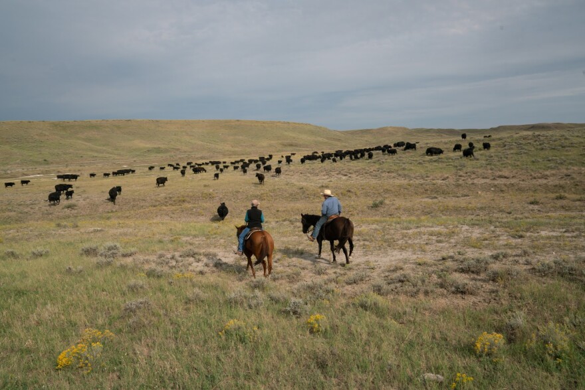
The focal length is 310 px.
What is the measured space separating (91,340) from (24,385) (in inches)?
39.5

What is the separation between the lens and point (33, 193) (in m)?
32.2

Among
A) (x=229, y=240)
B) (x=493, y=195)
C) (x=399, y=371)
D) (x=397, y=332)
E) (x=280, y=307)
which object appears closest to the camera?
(x=399, y=371)

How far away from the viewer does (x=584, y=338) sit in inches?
169

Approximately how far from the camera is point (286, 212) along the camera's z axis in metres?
22.3

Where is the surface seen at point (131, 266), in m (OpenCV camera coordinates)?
(-4.97, 2.21, 9.55)

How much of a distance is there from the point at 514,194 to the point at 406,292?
21.5 m

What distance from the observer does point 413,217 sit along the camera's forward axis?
752 inches

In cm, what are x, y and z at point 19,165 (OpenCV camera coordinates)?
(-5879, -645, 6675)

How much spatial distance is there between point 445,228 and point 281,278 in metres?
9.33

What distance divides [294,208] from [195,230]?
8.27 m

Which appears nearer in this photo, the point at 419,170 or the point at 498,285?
the point at 498,285

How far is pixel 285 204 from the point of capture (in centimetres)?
2548

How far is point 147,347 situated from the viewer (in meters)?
4.89

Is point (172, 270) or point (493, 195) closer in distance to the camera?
point (172, 270)

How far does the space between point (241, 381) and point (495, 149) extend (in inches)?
1735

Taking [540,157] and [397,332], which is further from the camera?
[540,157]

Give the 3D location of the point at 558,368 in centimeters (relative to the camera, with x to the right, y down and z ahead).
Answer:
(331, 216, 385)

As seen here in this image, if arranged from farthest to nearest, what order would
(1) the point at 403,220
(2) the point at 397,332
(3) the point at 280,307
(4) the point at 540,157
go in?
1. (4) the point at 540,157
2. (1) the point at 403,220
3. (3) the point at 280,307
4. (2) the point at 397,332

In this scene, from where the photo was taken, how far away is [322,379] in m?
3.91

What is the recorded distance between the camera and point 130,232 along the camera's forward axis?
16.8 metres

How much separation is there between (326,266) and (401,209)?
13261mm

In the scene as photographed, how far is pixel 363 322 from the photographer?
5270 mm
